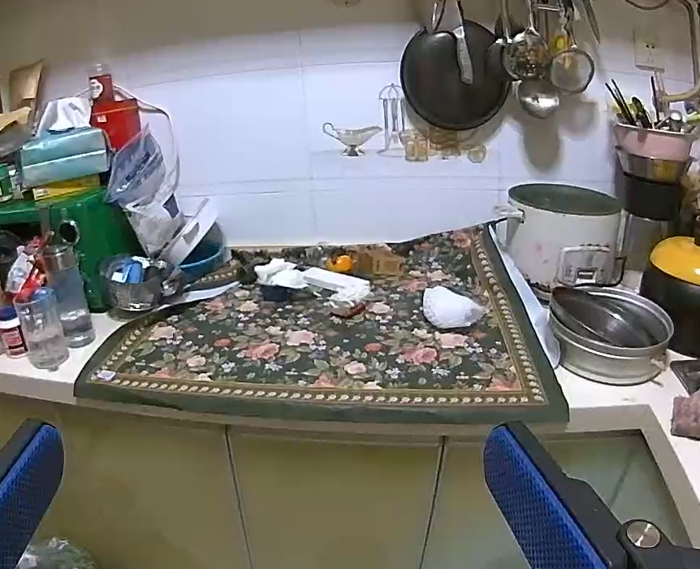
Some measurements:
I want the depth gap: how far behind the point at (113,409) is the point at (600,128)? Answer: 28.3 cm
Find out if the point at (566,539) is farther than 3.5 cm from the camera
Write 1 for yes and 0 for no. Answer: 1
Given 40 cm, is the point at (529,116) nearer the camera than that? Write 1 for yes and 0 for no. Answer: 0
